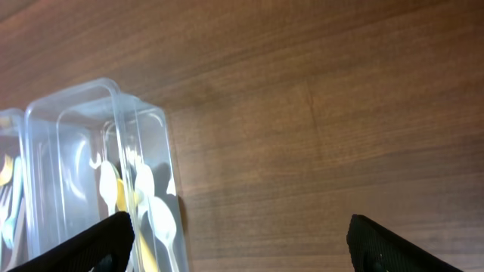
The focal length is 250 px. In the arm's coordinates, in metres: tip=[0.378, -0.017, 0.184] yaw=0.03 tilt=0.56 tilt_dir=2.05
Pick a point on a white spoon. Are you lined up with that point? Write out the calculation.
White spoon: at (162, 222)
Where the gripper would land: (284, 177)
Offset right in the image ≈ -0.162 m
Offset up in the image ≈ -0.065 m
Image right, in the arm's axes = (cos(yaw), sin(yaw)) = (cos(0.03), sin(0.03)) = (1.000, 0.030)
Image up, in the arm's axes = (-sin(yaw), cos(yaw)) = (-0.030, 1.000)
Move = offset right · image right + offset up · image up = -0.162 · (1.000, 0.030) + (-0.065) · (-0.030, 1.000) = (-0.160, -0.070) m
New position = tip + move = (0.378, -0.017) + (-0.160, -0.070) = (0.218, -0.087) m
Length of the move = √((-0.160)² + (-0.070)²) = 0.175 m
Lined up (within 0.02 m)? 0.175 ≥ 0.02, so no
